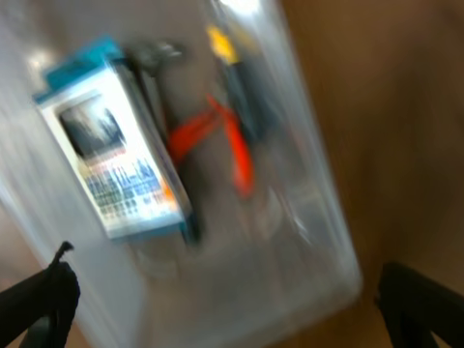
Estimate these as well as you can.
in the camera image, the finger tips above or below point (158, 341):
above
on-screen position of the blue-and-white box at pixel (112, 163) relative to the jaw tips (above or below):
above
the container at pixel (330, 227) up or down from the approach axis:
down
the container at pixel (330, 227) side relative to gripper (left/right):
right
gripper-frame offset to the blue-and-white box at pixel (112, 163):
left by 3.5 in; down by 0.9 in; forward by 5.9 in
